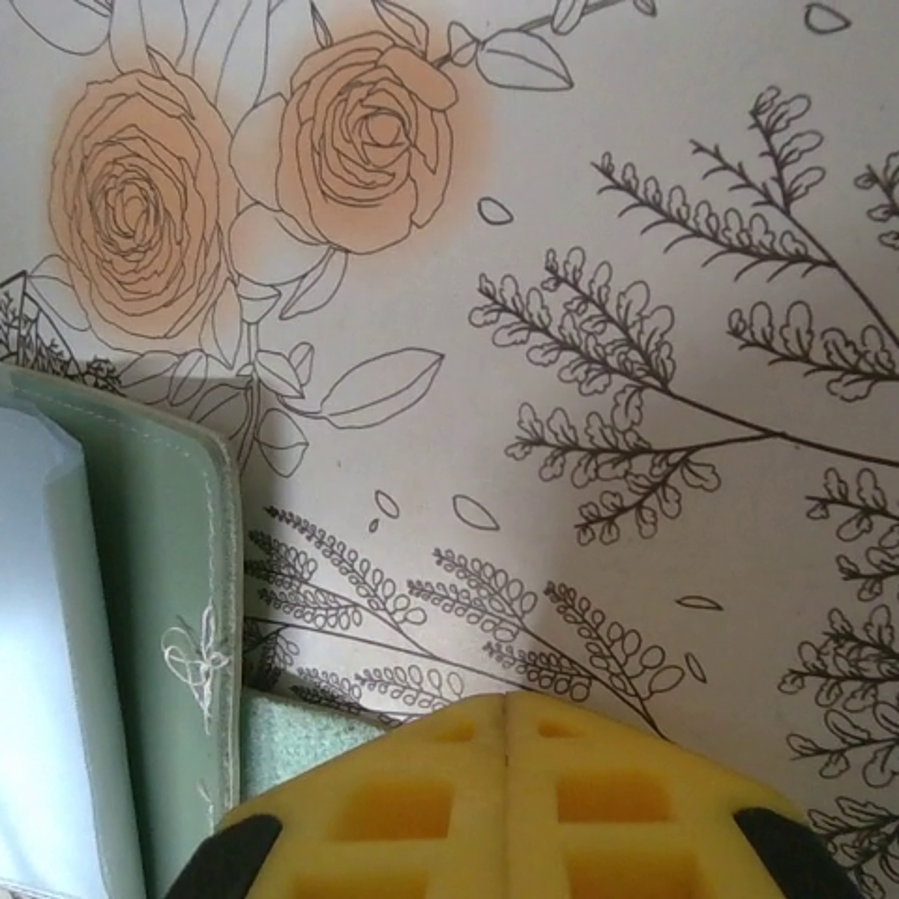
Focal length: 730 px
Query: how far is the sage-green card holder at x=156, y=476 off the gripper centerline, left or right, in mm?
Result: Left 50 millimetres
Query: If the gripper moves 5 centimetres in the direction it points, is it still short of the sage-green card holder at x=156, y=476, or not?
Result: No
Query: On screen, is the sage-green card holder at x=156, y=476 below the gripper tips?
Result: No
